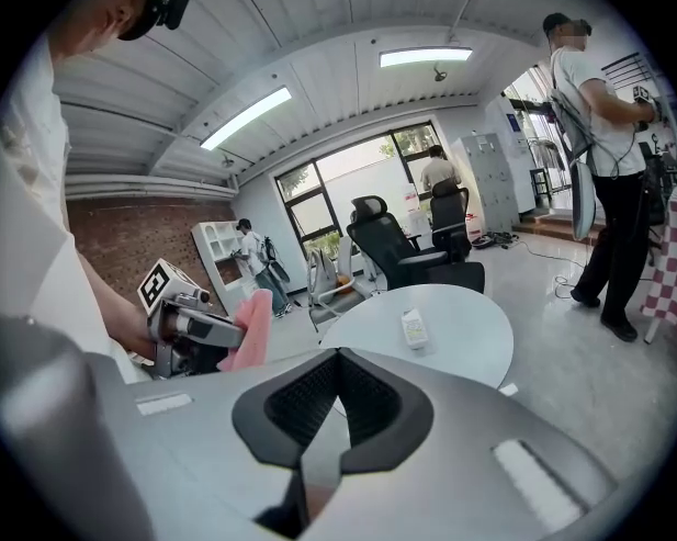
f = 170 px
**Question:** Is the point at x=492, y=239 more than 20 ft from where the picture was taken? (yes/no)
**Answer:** no

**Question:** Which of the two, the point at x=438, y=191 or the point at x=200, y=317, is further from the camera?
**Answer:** the point at x=438, y=191

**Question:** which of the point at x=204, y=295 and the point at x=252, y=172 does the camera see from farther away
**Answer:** the point at x=252, y=172

